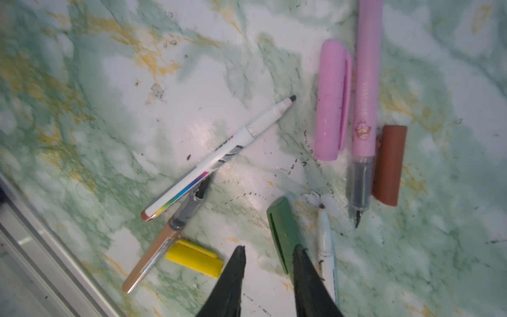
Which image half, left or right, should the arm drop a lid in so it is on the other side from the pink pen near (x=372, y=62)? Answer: left
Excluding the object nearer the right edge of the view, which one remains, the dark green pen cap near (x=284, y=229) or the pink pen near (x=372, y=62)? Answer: the dark green pen cap
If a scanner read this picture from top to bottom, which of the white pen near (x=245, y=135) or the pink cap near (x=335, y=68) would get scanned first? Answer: the pink cap
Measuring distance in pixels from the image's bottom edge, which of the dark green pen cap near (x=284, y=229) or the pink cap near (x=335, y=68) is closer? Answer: the dark green pen cap
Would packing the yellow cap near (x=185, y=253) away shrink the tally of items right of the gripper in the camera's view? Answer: no
